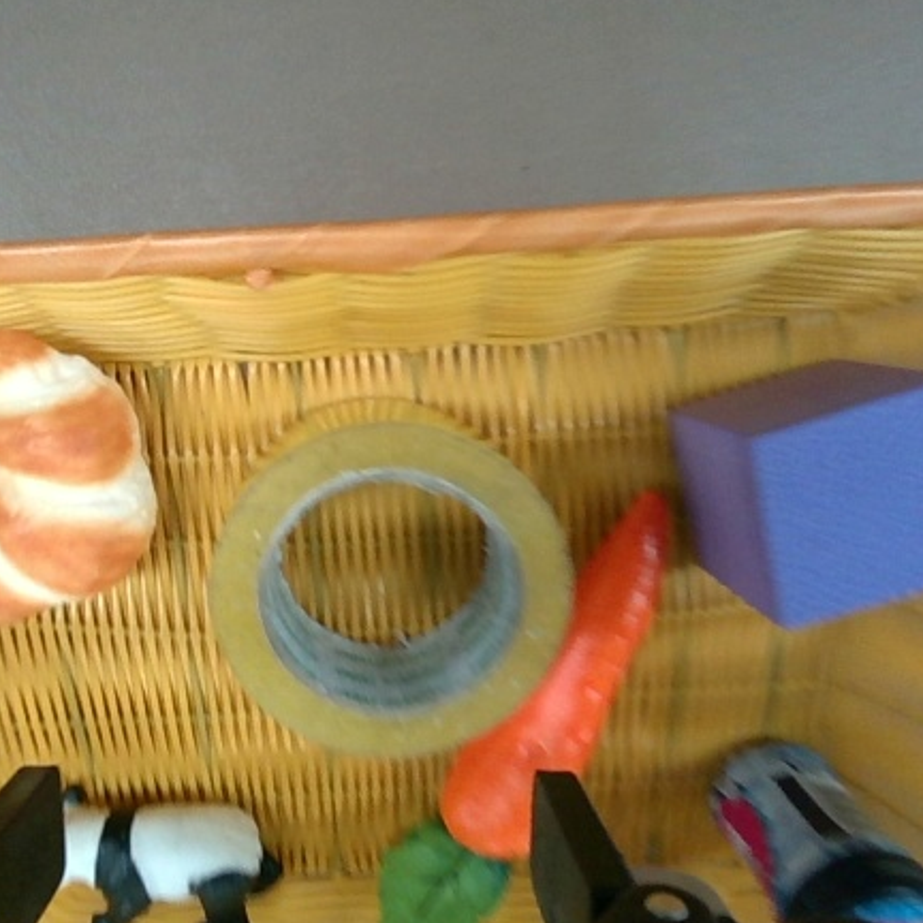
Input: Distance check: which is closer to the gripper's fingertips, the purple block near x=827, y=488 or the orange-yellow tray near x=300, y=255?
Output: the orange-yellow tray
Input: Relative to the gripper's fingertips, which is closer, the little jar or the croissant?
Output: the croissant
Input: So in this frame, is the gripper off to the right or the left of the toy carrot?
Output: left
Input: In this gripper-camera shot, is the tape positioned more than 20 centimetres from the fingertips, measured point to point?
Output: no
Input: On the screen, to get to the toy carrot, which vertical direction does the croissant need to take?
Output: down
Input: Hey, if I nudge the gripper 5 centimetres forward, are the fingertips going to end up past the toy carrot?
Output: no
